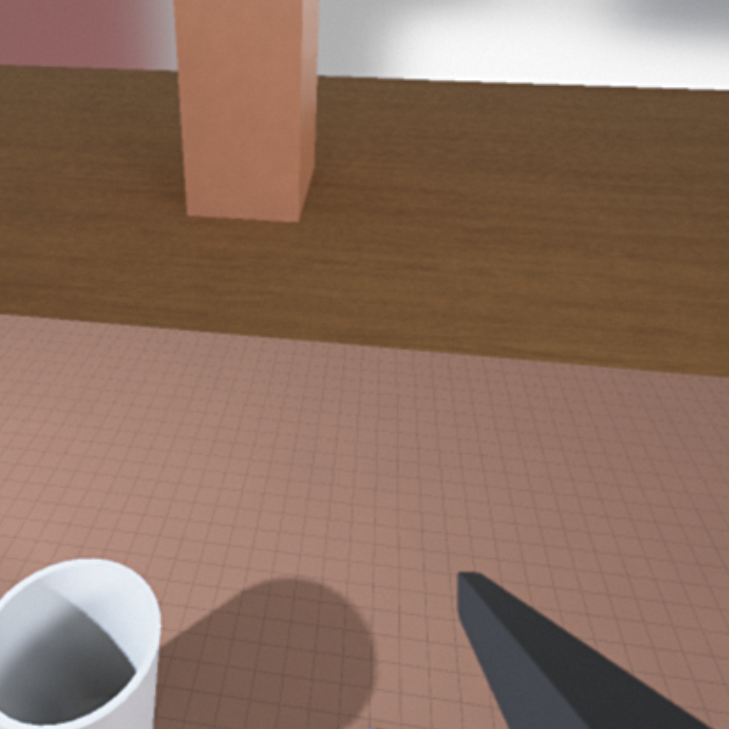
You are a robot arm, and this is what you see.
[INFO] forward distance from the fingertips along the approach axis to the cup @ <72, 665>: 17.4 cm
[INFO] lateral gap from the gripper to the cup @ <72, 665>: 8.1 cm to the left
[INFO] TCP lateral offset to the spot at <2, 637>: 9.9 cm to the left
[INFO] offset to the spot at <88, 724>, gripper frame: 5.4 cm to the left; 9.1 cm down; 10.1 cm forward
[INFO] Up/down (gripper camera) from the gripper's centerline to the cup @ <72, 665>: down
